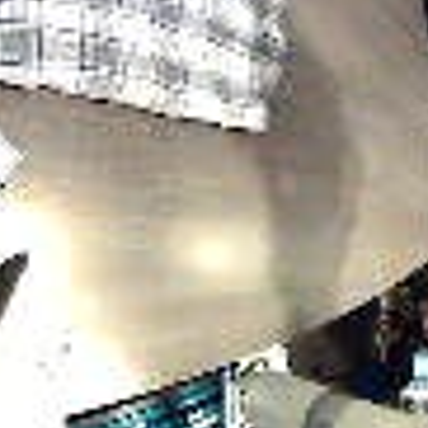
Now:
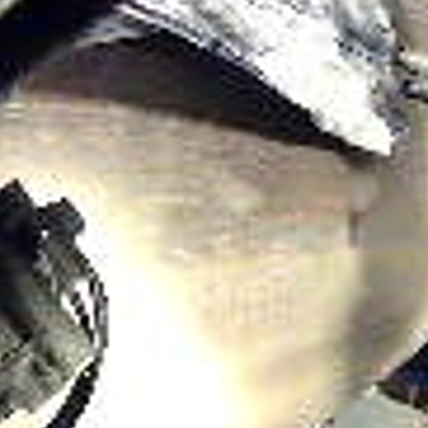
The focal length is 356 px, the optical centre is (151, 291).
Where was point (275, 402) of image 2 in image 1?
[161, 336]
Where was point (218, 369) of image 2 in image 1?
[108, 295]
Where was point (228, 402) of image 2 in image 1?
[117, 325]
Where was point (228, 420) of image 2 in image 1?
[118, 342]
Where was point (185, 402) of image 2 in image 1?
[80, 317]
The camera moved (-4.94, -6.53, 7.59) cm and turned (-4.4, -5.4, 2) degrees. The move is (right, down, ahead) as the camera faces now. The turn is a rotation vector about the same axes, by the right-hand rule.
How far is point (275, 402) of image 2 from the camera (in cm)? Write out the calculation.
Same point in image 1: (161, 336)
Lens distortion: too large to triangulate
Depth by eye: about 24.4 cm
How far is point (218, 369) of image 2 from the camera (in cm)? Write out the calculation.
Same point in image 1: (108, 295)
Lens distortion: small
Without the rotation = (108, 295) rotated by (4.4, 5.4, -2) degrees = (141, 269)
Parallax in y = 269 - 369 = -100 px
Pixels from centre = 269 - 291 = -22 px
Depth = (focal length * move down - pixels from centre * move ahead) / parallax = (356 * (-6.53) - (-22) * 7.59) / (-100) = (-2324.68 - (-166.98)) / (-100) = -2157.7 / (-100) = 21.6 cm
